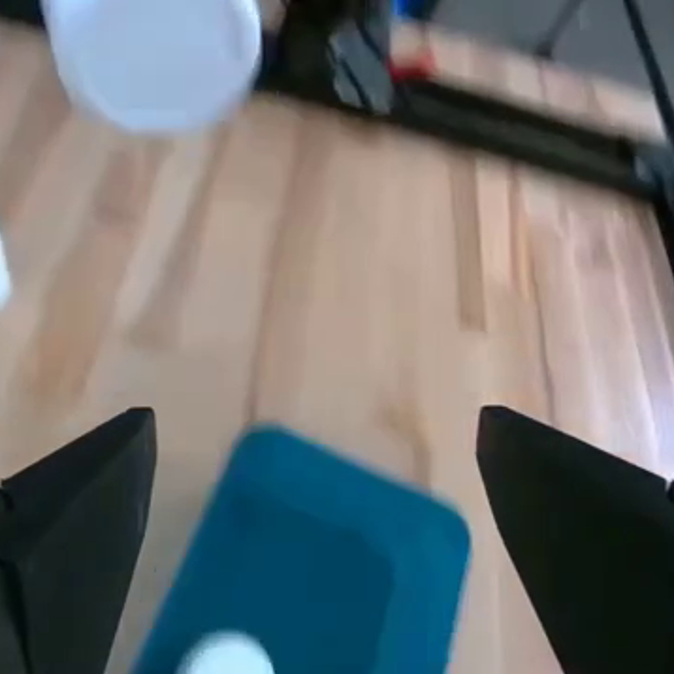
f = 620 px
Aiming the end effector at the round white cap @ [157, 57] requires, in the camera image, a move up.
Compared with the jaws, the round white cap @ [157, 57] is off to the left.
